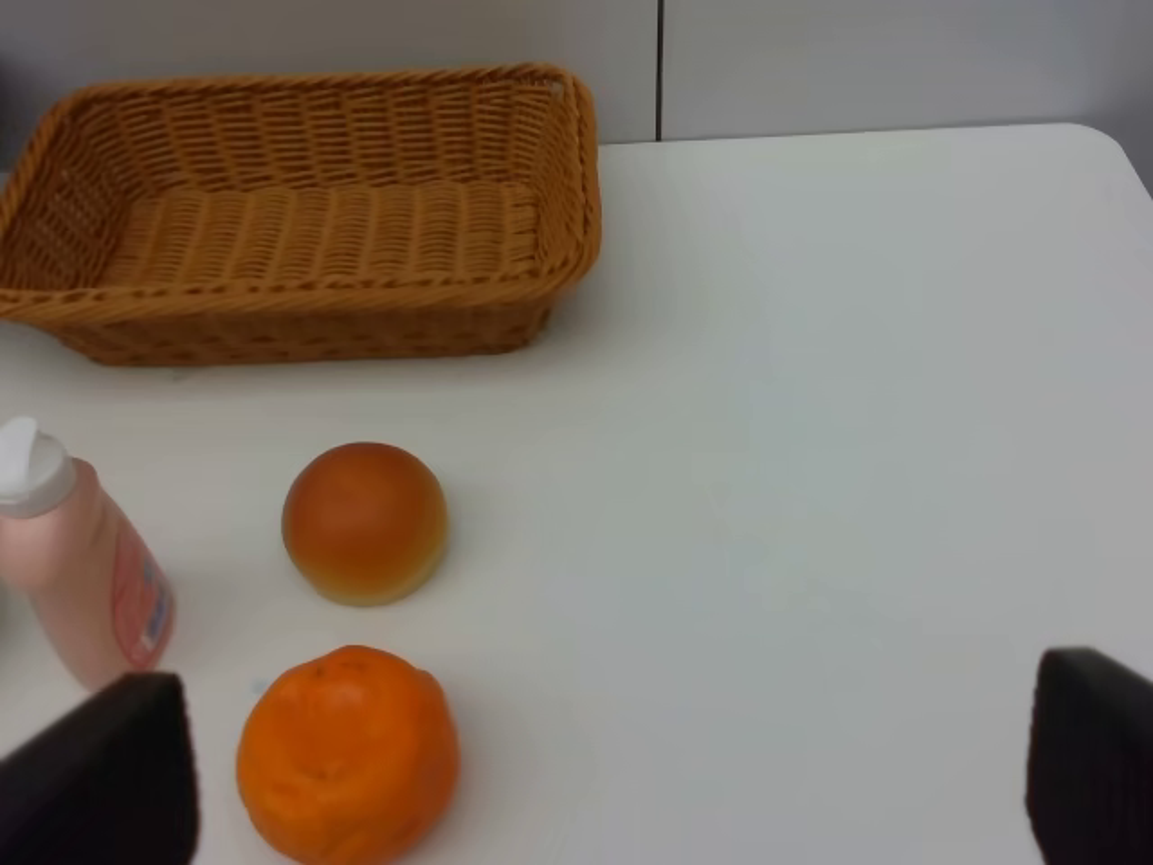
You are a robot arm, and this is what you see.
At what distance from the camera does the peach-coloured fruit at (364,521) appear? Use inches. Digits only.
16.5
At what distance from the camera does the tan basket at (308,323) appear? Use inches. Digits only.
20.0
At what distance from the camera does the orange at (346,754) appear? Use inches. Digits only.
13.6
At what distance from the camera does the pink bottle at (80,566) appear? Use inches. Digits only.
14.9
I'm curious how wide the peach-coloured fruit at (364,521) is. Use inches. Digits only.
2.6
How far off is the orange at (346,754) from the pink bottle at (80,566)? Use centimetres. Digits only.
11.8
